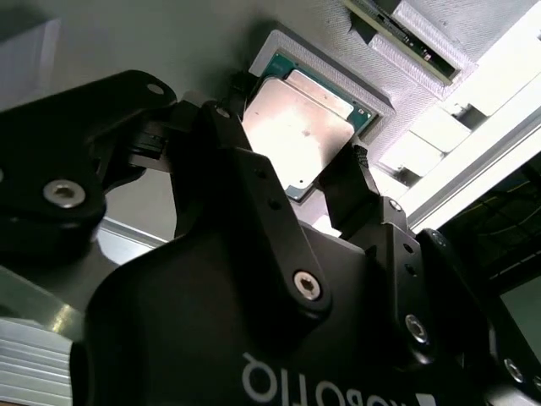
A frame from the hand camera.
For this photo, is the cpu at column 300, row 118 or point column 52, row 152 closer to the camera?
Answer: point column 52, row 152
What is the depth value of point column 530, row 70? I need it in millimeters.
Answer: 138mm
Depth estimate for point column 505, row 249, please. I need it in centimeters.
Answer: 141.4cm
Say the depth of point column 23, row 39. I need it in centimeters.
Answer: 11.1cm
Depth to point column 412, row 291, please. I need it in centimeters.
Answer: 8.6cm
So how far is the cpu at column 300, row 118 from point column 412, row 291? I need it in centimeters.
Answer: 7.7cm
